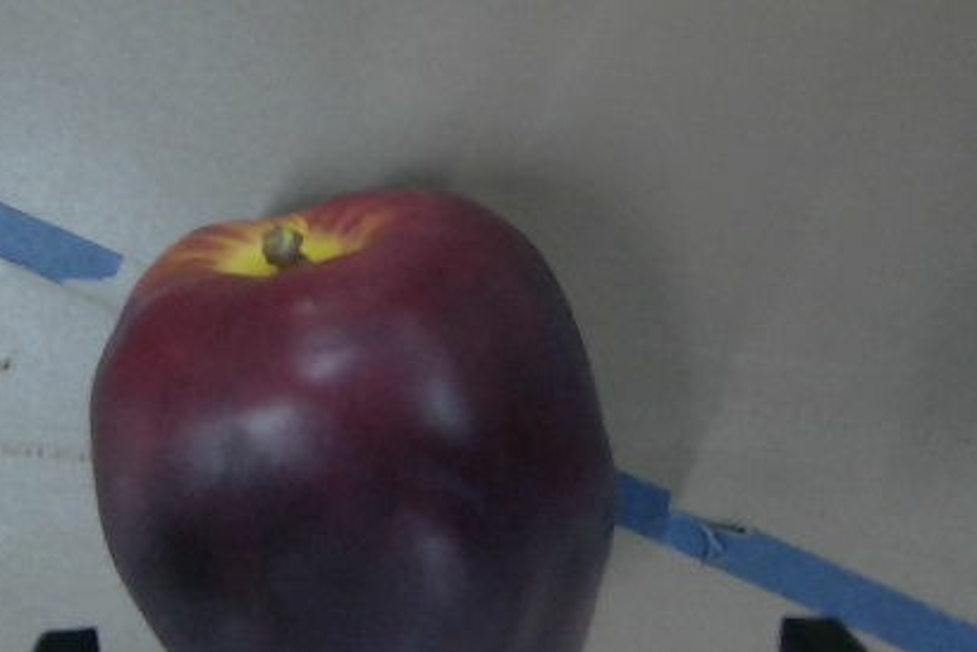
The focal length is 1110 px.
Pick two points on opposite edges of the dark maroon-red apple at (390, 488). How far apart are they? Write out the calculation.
Physical span: about 7.2 cm
Opposite edges: (114, 555), (608, 436)
Span in pixels = sqrt((608 - 114)^2 + (555 - 436)^2) = 508 px
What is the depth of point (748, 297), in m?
0.193
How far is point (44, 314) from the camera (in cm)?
20.8
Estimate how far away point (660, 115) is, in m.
0.190
